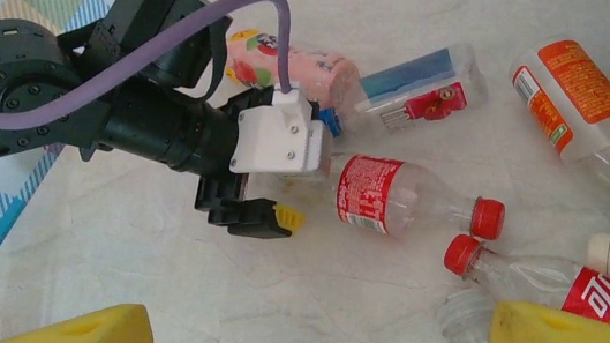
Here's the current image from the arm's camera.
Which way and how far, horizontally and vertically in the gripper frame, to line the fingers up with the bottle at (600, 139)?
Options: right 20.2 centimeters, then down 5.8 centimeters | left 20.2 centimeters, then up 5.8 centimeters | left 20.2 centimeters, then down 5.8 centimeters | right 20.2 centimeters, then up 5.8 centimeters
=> right 20.2 centimeters, then down 5.8 centimeters
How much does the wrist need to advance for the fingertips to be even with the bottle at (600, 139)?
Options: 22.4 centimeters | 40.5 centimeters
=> 22.4 centimeters
